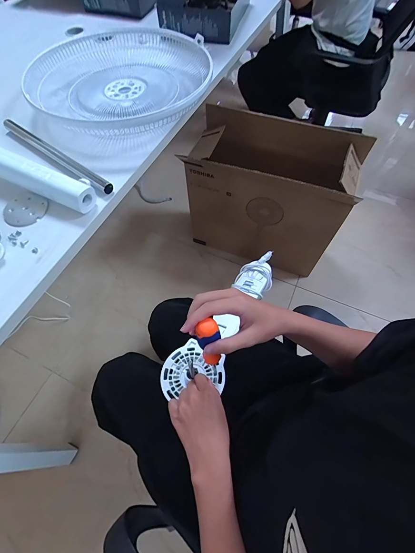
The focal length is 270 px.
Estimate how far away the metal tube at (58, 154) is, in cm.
58.9
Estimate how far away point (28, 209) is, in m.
0.523
